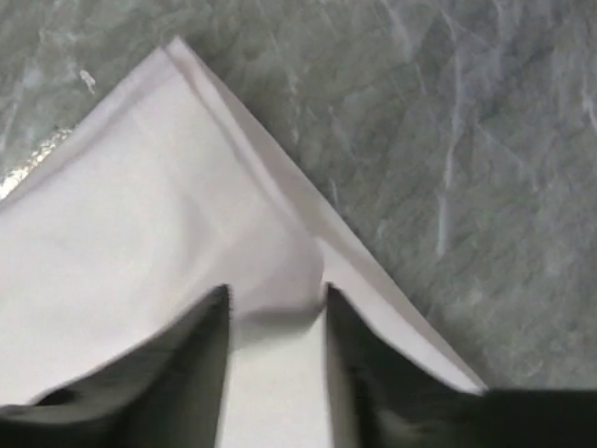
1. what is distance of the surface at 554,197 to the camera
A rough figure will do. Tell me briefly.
Close to 23 cm.
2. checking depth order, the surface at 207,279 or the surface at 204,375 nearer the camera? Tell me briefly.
Should be the surface at 204,375.
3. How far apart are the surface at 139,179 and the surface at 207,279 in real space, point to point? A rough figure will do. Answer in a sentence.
The distance is about 5 cm.
